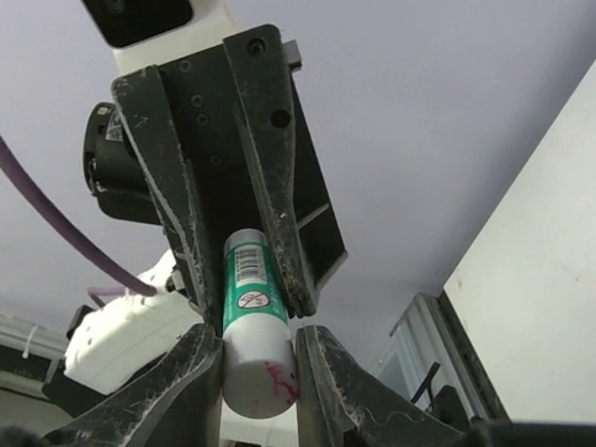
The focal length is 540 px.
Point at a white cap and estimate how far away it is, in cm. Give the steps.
Position in the image: (257, 376)
Edges: (260, 314), (260, 418)
Size in the image = 418 - 314 = 104 px
Real size ≈ 2.7 cm
Depth = focal length × real size / size in the image = 540 × 2.7 / 104 = 14.0 cm
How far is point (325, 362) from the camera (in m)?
0.107
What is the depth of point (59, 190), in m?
0.729
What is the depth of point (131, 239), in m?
0.767
